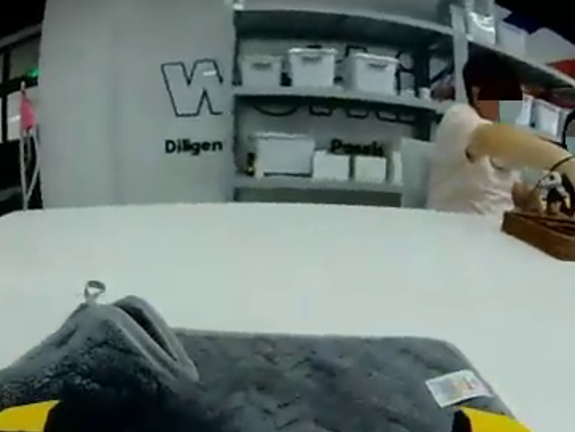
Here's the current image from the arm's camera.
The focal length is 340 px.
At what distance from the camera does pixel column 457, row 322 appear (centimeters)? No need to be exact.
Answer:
Around 31 cm.
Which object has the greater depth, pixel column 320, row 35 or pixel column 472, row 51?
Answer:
That's pixel column 320, row 35.
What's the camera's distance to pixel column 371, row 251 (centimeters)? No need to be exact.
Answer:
Close to 55 cm.
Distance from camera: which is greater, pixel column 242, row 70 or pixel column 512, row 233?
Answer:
It's pixel column 242, row 70.
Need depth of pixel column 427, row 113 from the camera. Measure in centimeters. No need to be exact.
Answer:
It's roughly 256 cm from the lens.
